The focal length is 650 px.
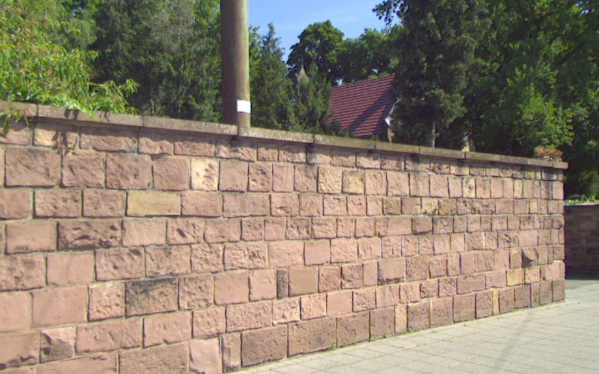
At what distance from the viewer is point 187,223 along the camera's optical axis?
4.94m

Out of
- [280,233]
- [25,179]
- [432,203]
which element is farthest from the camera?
[432,203]

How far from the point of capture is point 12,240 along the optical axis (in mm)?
3948

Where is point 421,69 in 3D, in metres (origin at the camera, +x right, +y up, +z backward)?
(3.36, 3.15, -18.48)

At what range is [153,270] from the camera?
4.67m

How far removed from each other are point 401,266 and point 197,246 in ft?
8.67

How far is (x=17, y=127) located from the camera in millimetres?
4001

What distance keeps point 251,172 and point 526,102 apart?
23.2m

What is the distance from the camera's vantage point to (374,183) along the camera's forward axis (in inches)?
260

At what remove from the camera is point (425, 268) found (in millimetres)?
7184

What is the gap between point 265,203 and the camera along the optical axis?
18.1ft

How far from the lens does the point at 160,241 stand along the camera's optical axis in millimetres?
4734

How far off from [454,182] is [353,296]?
212 cm

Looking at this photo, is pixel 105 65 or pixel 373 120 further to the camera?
pixel 373 120

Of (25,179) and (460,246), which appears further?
(460,246)

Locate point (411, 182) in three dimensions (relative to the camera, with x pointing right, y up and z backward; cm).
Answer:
(118, 5, -709)

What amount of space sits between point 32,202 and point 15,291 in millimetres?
558

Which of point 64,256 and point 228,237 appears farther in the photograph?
point 228,237

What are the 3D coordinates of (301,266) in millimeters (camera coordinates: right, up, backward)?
(1, -689, -5806)

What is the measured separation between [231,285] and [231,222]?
491 mm

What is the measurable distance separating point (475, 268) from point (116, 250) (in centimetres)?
482

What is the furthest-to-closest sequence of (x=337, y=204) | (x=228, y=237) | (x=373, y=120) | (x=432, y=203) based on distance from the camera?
(x=373, y=120) → (x=432, y=203) → (x=337, y=204) → (x=228, y=237)

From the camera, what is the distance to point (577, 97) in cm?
2991
